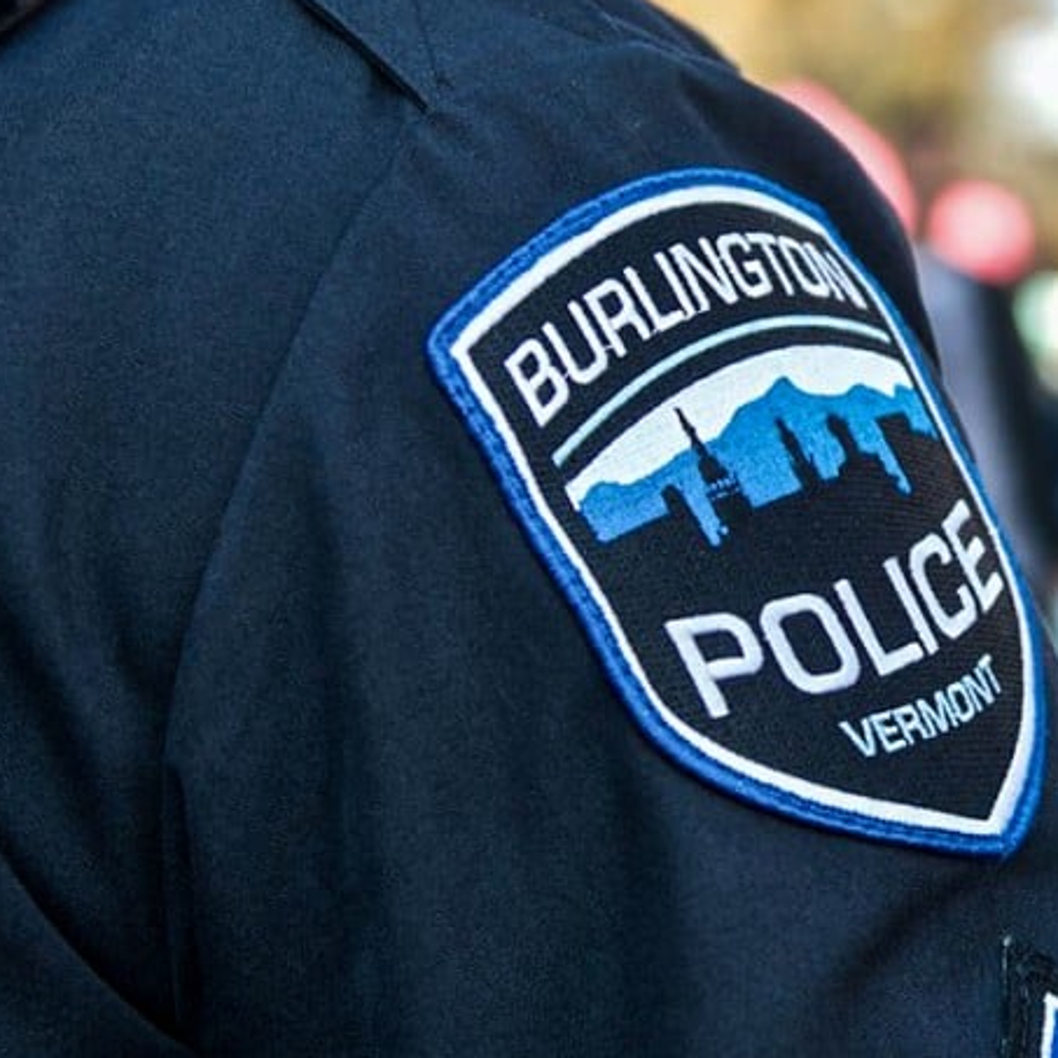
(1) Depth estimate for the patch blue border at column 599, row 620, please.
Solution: about 659 mm
